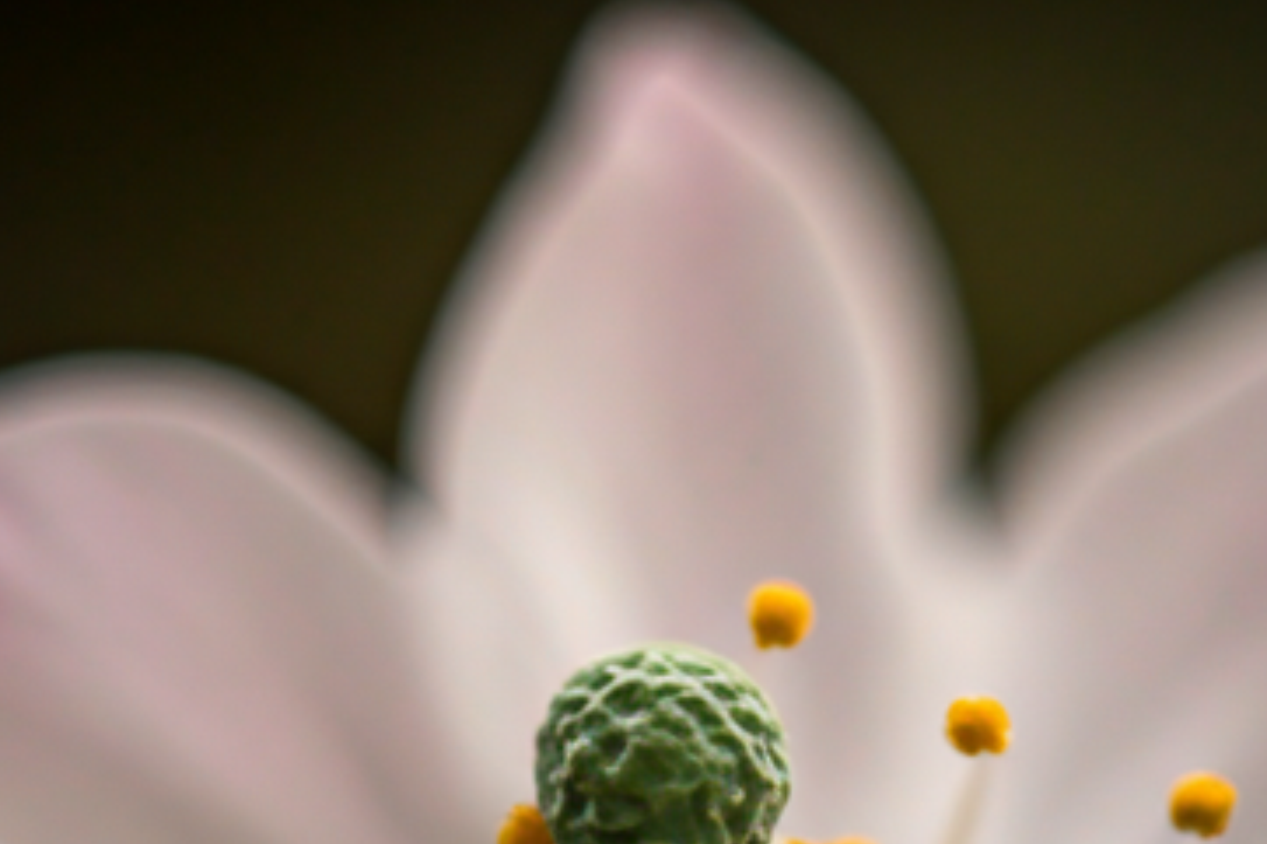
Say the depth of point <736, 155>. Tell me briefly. About 57 millimetres from the camera.
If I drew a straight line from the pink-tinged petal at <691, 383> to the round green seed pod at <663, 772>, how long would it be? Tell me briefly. About 15 millimetres, straight-line.
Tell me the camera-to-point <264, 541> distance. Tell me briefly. 52 millimetres, roughly.
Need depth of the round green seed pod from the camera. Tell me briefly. The round green seed pod sits about 44 millimetres away.
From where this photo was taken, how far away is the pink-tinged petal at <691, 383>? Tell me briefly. I'd estimate 57 millimetres.
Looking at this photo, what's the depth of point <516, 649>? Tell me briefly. I'd estimate 54 millimetres.
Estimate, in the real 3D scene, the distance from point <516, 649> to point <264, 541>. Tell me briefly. Best guess: 5 millimetres.
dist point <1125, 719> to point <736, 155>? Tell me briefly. I'd say 13 millimetres.
